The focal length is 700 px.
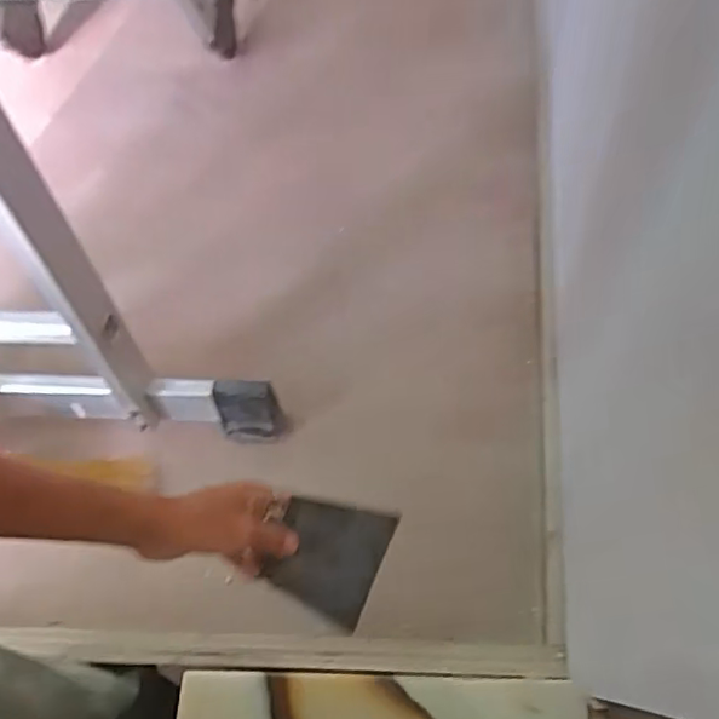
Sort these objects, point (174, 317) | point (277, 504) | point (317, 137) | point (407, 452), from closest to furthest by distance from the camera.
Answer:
1. point (277, 504)
2. point (407, 452)
3. point (174, 317)
4. point (317, 137)

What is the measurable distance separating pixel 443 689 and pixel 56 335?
1.817 feet

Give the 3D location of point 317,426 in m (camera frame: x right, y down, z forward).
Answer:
(-0.053, 0.089, 0.922)

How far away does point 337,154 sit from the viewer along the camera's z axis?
1132mm

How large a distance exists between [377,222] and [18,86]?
2.090 feet

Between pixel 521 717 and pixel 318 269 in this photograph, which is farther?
pixel 318 269

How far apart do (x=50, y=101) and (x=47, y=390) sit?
1.860 feet

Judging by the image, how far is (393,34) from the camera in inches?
48.83

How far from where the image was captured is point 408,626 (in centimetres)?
81.9

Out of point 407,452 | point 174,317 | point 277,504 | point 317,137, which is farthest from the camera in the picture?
point 317,137

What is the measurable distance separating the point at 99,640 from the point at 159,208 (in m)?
0.63

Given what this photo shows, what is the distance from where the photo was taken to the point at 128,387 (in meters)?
0.86

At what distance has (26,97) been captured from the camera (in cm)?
124.3

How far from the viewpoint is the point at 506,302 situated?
949 mm

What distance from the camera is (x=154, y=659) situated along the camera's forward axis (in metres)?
0.81

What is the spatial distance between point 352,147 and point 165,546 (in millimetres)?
784

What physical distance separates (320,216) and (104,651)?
654 millimetres

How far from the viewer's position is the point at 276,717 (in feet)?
2.03

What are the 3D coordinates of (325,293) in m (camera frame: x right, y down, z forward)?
(-0.047, -0.093, 1.033)

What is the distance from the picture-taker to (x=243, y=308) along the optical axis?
1035mm

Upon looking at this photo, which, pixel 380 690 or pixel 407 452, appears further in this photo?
pixel 407 452

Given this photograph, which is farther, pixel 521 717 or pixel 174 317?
pixel 174 317

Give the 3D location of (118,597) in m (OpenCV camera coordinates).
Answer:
(-0.304, 0.303, 0.903)
